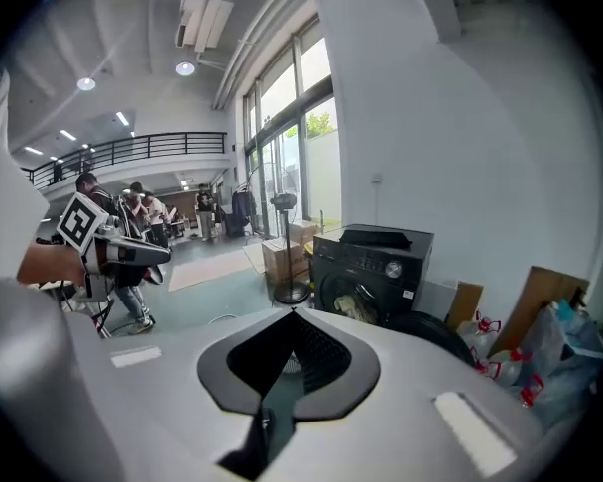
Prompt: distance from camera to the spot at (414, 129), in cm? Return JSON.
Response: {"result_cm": 81.1}

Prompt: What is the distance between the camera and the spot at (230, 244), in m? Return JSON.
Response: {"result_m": 3.432}

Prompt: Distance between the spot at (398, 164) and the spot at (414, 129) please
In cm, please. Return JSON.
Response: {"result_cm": 30.4}

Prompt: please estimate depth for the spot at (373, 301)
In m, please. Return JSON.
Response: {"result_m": 0.668}

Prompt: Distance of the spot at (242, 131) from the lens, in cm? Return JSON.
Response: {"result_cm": 355.3}

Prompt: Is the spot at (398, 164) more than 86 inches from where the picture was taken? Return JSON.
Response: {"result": false}

